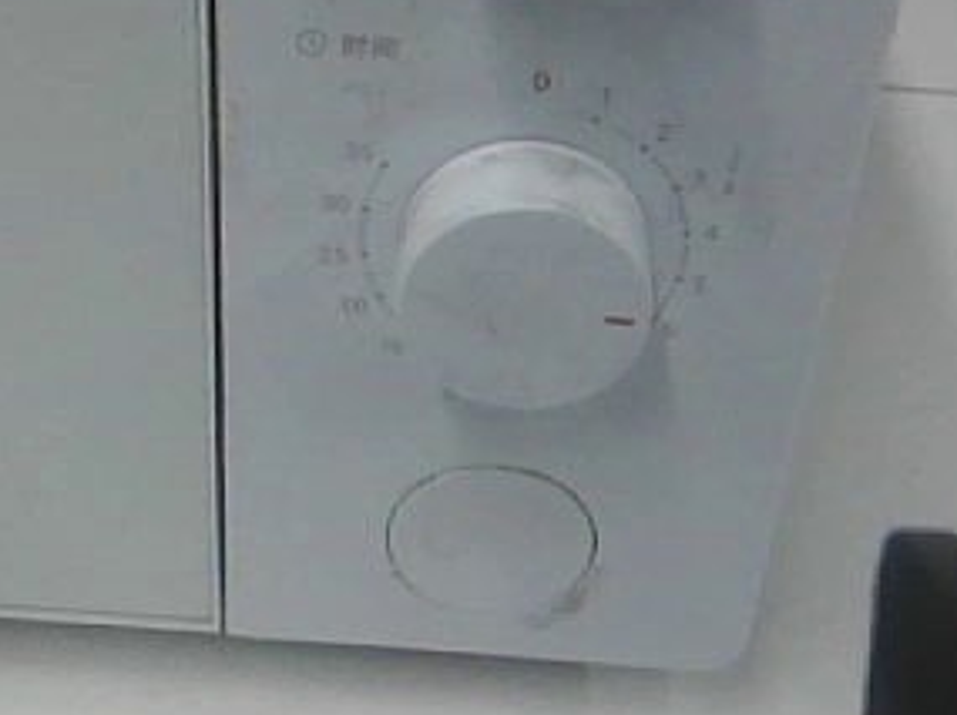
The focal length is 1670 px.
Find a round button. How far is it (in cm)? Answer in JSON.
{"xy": [495, 542], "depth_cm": 28.7}
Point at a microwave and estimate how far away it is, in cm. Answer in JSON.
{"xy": [135, 31], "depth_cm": 23.7}
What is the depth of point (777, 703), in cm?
32.3
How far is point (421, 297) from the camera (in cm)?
23.9
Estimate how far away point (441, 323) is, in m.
0.241
